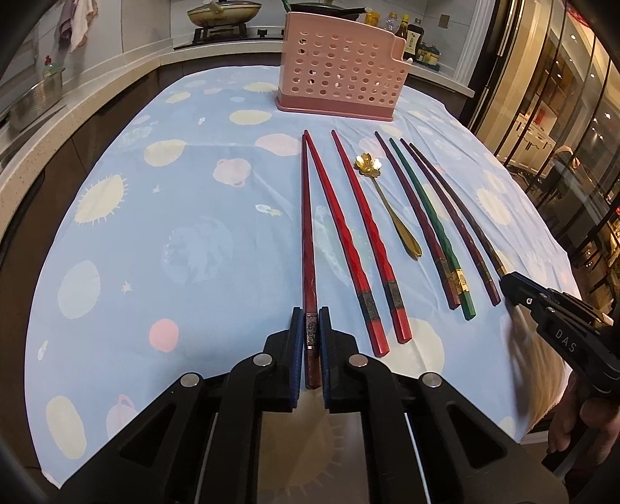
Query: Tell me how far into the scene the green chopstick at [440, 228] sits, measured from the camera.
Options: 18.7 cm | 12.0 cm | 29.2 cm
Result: 18.7 cm
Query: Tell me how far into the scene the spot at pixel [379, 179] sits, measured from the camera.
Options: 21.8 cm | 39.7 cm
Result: 21.8 cm
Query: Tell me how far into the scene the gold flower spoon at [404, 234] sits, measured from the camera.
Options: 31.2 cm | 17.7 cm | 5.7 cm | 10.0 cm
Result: 17.7 cm
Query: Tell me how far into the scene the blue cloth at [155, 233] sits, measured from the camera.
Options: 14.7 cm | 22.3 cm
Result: 14.7 cm
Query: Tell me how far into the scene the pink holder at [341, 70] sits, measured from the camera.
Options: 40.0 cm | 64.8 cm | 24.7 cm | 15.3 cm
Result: 24.7 cm
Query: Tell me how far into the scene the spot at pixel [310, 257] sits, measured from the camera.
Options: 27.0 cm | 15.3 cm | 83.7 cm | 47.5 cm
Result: 15.3 cm
